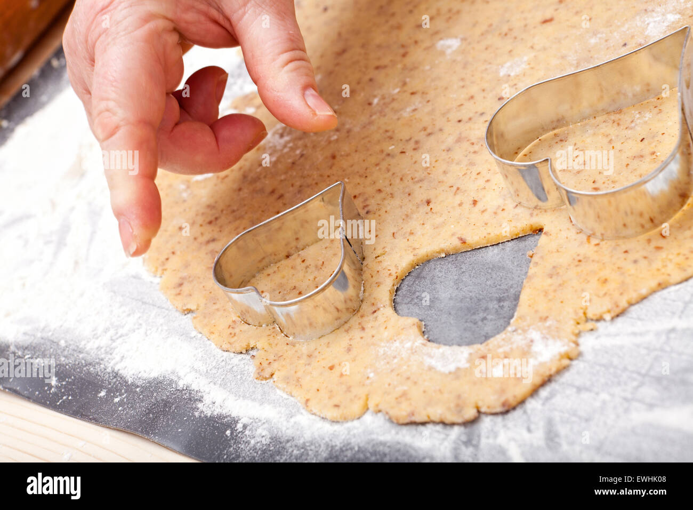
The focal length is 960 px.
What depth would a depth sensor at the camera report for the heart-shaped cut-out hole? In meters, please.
approximately 0.293 meters
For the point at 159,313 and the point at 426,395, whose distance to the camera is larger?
the point at 159,313
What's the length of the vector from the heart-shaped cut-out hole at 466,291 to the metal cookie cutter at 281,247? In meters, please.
approximately 0.068 meters
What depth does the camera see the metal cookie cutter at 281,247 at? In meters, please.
approximately 0.324 meters
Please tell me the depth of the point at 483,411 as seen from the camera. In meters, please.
approximately 0.267 meters
